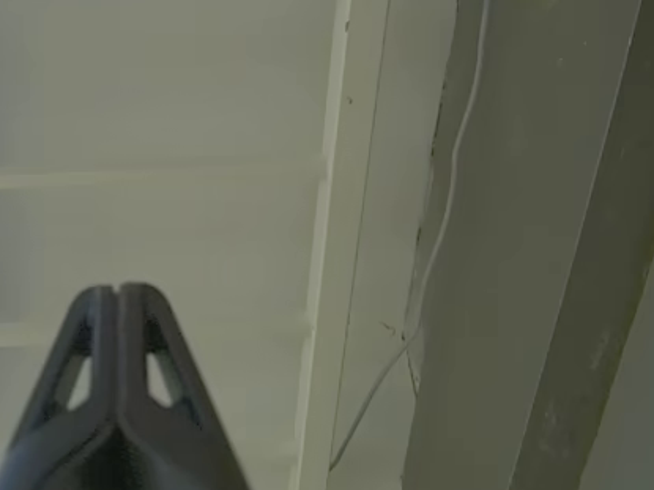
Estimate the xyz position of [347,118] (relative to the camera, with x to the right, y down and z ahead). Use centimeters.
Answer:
(1.7, -11.6, 74.6)

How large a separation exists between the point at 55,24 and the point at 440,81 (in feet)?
1.39

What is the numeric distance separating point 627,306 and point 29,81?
23.49 inches

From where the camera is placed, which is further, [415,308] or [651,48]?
[415,308]

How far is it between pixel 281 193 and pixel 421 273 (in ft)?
0.65

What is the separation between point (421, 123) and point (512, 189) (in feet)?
0.61

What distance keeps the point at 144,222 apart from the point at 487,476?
469 millimetres

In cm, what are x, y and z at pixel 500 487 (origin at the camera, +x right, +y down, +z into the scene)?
(18.5, 27.1, 94.2)

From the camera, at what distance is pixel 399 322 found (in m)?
1.02

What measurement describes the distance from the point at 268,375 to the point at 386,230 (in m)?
0.23

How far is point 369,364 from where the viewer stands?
110.3 cm

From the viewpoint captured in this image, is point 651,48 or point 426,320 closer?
point 651,48

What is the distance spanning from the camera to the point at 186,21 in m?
0.76

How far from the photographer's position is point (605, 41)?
0.71 metres

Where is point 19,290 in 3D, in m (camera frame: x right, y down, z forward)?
(-0.351, 0.055, 0.848)

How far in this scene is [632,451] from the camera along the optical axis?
76.6 cm

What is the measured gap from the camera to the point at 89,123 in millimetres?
774

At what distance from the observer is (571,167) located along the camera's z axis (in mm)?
759

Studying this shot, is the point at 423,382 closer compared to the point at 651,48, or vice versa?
the point at 651,48

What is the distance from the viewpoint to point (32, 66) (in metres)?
0.75

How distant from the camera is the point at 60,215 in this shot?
0.84 m
